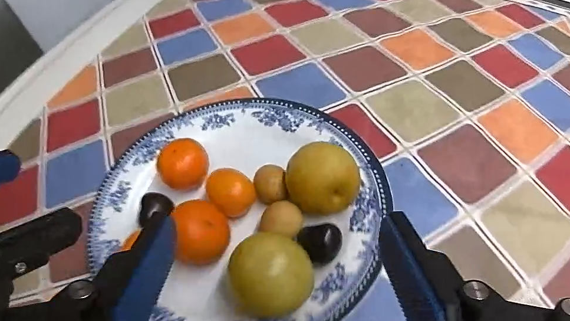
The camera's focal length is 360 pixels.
### Do you know how wide the tangerine at (182, 160) is?
(1) 3.9 centimeters (2) 6.4 centimeters
1

### Depth-wise, the blue-and-white patterned plate or the tangerine at (182, 160): which comes first?
(1) the tangerine (2) the blue-and-white patterned plate
2

### Depth reading at the larger orange at (201, 227)?
(1) 20.7 centimeters (2) 40.3 centimeters (3) 10.6 centimeters
1

